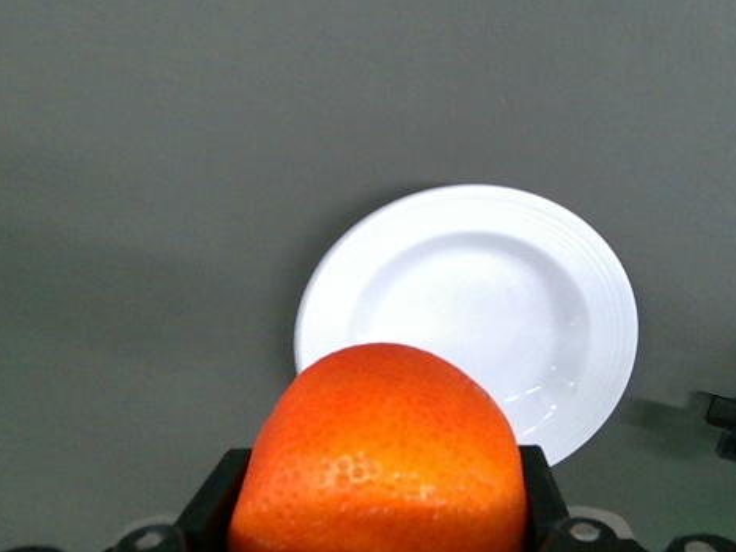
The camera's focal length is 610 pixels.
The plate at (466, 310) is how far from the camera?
~0.398 m.

